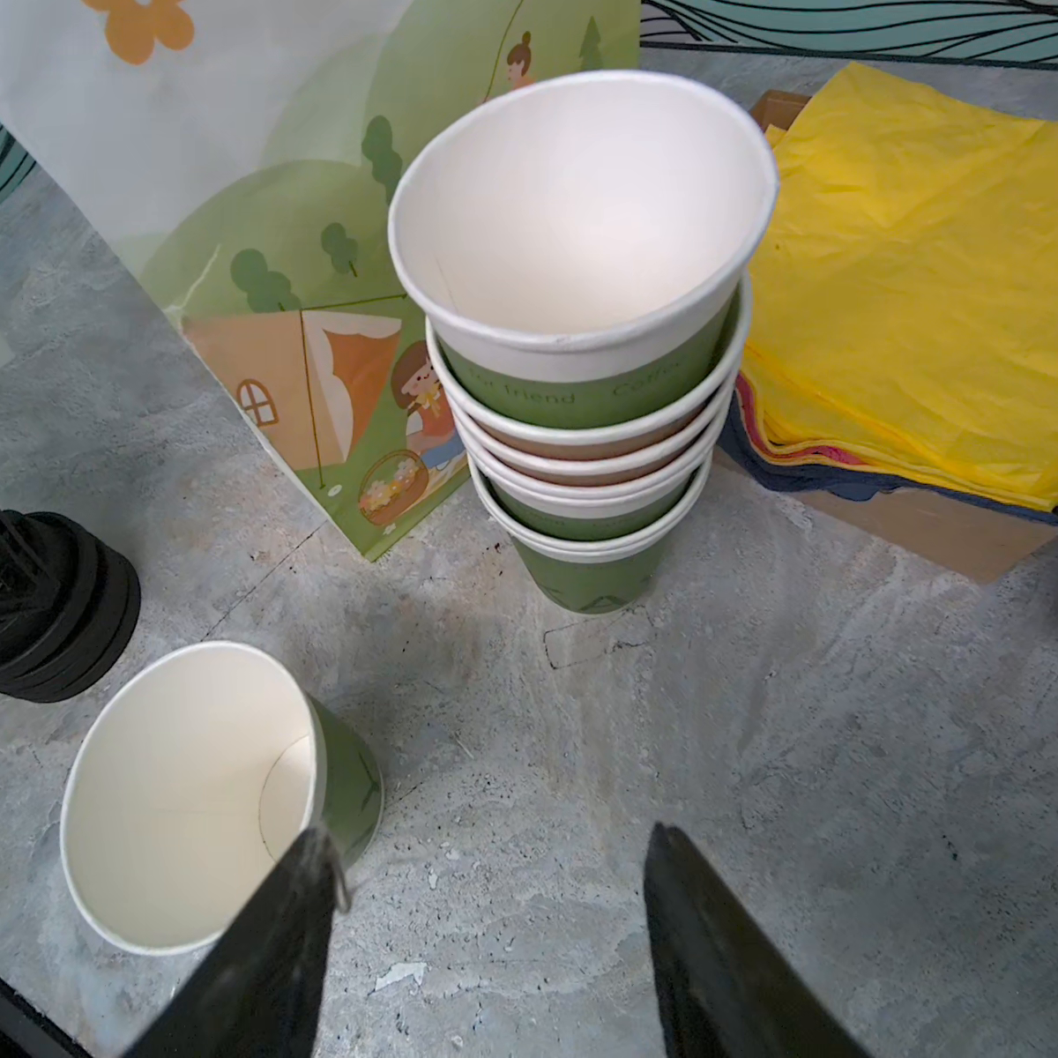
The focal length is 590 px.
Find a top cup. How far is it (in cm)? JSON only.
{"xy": [582, 211], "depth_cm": 17.4}
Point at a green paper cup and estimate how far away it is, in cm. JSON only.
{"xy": [218, 762], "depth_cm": 26.4}
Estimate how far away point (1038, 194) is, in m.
0.303
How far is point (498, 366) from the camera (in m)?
0.137
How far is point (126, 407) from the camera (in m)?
0.423
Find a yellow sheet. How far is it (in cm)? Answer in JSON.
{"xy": [982, 248], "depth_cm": 30.3}
